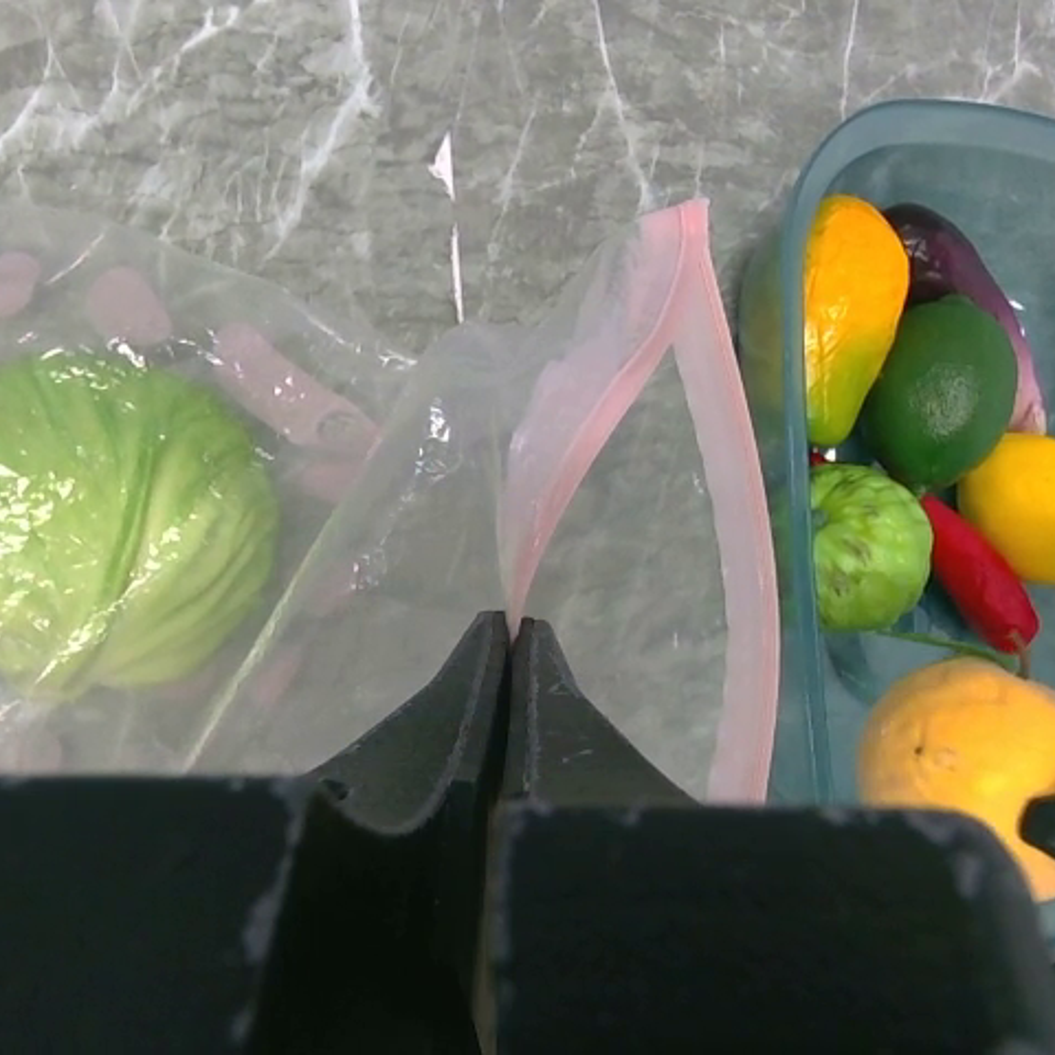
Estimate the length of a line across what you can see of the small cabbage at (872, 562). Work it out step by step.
Physical size ≈ 6.8 cm
Edge pixels: (869, 468), (875, 630)
Apparent size = √((875 − 869)² + (630 − 468)²) = 162 px
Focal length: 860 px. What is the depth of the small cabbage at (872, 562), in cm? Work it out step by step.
Depth = focal length × physical size ÷ apparent size = 860 × 6.8 ÷ 162 = 36.1 cm
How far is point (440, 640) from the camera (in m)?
0.34
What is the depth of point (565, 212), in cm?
36.6
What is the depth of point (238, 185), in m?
0.31
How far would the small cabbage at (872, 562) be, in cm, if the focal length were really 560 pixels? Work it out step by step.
Depth = focal length × physical size ÷ apparent size = 560 × 6.8 ÷ 162 = 23.5 cm
